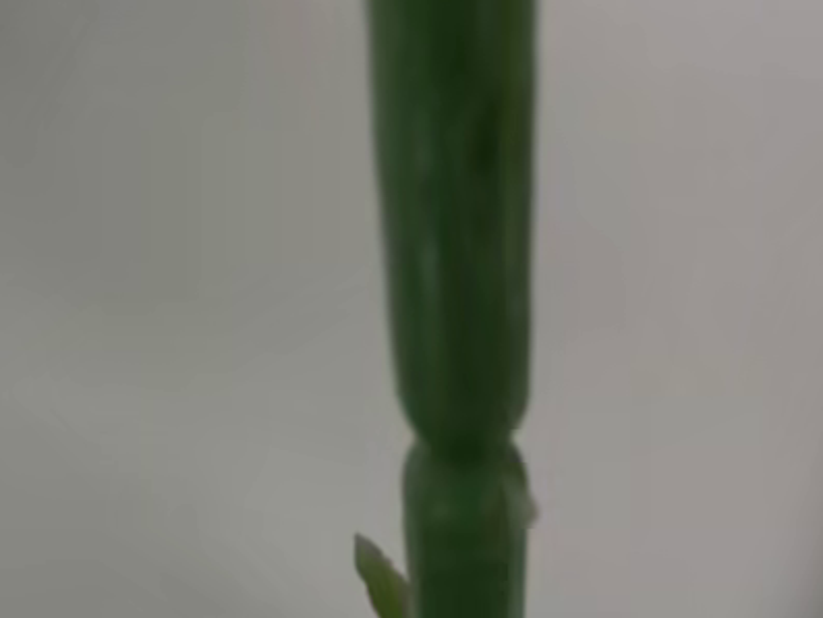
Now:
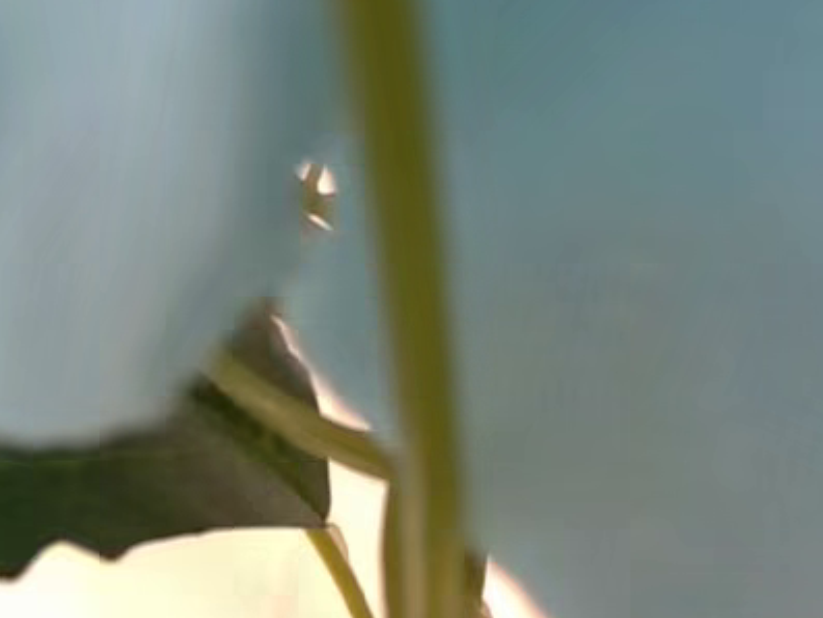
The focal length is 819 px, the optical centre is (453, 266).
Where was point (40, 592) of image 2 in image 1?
out of view
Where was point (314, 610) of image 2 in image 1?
out of view
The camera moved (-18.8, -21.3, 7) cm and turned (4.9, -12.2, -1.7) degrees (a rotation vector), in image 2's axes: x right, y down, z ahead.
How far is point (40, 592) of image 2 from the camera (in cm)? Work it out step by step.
Same point in image 1: out of view, so can't triangulate
Depth by eye ≈ 34.0 cm
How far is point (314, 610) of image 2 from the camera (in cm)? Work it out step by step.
Same point in image 1: out of view, so can't triangulate
Depth by eye ≈ 28.4 cm
